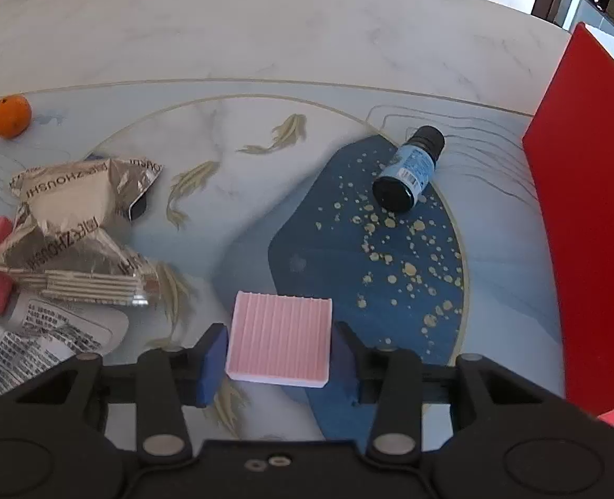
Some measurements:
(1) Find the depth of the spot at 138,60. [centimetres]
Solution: 29.4 centimetres
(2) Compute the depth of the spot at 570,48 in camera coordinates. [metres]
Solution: 0.182 metres
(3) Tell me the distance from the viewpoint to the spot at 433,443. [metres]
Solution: 0.146 metres
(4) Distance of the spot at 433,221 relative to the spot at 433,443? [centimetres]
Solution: 12.0 centimetres
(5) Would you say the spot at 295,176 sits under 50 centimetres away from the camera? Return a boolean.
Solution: true
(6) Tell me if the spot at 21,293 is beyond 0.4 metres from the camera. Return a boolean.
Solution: false
